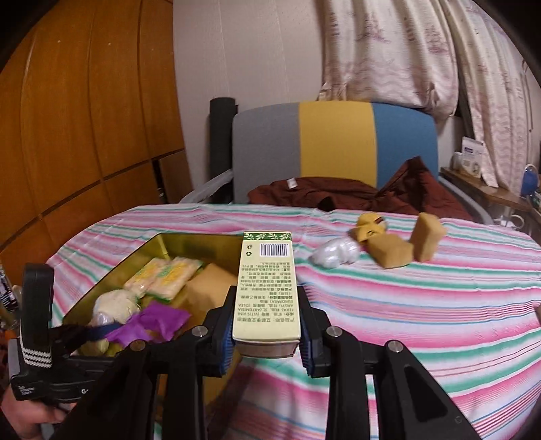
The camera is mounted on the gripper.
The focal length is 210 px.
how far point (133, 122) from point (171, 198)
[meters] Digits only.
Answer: 0.570
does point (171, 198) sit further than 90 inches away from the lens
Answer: Nope
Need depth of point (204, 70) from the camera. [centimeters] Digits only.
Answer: 105.4
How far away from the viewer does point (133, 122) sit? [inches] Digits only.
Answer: 34.3
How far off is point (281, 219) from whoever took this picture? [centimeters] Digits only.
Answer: 47.6
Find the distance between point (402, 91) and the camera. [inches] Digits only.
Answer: 27.8
